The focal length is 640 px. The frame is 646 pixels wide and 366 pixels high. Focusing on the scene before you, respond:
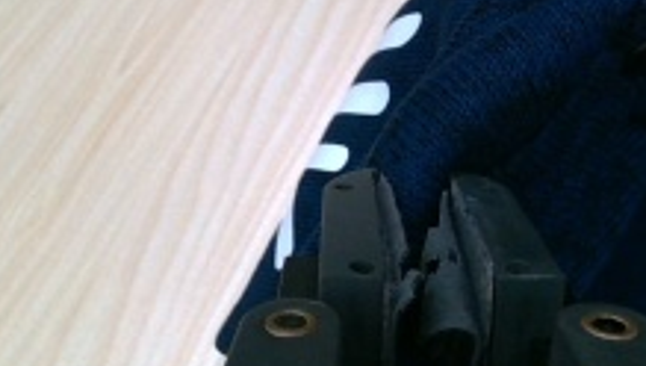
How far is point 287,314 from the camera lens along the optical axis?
0.075 m

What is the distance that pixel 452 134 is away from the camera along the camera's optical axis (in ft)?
0.353

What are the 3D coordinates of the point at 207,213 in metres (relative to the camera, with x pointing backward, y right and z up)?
(-0.253, -0.045, -0.012)

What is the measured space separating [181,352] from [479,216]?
169 mm

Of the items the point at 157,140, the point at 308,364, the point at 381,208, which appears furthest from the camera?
the point at 157,140

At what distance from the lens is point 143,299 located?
247 millimetres

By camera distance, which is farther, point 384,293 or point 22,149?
point 22,149

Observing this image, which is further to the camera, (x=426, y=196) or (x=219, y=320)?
(x=219, y=320)

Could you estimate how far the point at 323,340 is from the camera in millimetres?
69

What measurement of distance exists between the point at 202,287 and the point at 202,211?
0.032 meters

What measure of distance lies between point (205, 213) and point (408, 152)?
0.157 m

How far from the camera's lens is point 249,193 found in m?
0.250

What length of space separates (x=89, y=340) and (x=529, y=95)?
7.90 inches

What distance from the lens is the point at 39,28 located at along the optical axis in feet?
1.111

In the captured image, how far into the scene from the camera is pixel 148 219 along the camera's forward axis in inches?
10.31

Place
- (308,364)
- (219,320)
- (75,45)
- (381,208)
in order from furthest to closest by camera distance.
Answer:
(75,45), (219,320), (381,208), (308,364)

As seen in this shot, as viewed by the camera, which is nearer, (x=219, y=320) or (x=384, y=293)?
(x=384, y=293)

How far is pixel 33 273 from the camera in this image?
0.271m

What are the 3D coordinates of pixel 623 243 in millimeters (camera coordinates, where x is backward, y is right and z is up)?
(-191, 92, -19)

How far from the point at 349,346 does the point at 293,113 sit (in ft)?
0.615

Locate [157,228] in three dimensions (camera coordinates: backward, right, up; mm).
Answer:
(-259, -65, -18)

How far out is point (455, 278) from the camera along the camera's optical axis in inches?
3.49

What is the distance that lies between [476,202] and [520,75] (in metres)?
0.027
